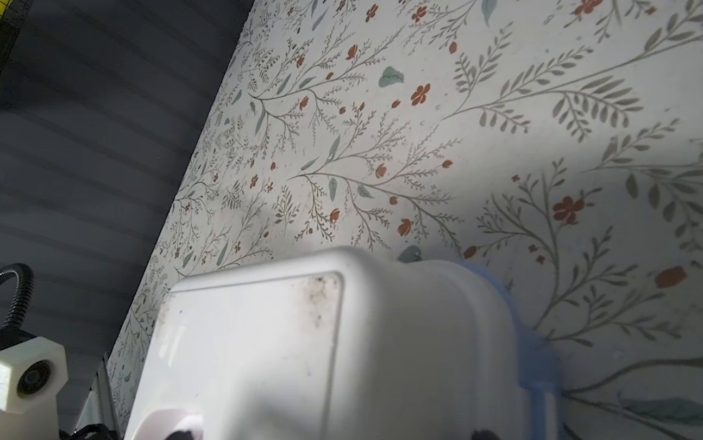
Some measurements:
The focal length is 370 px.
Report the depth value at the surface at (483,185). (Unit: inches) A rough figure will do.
It's about 9 in away.

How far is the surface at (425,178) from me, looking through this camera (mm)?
The surface at (425,178) sits about 254 mm away.

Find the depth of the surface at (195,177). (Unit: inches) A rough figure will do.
Approximately 24 in.

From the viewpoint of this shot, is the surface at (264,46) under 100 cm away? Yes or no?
yes

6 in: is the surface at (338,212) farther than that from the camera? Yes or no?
yes

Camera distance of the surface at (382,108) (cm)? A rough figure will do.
31 cm.

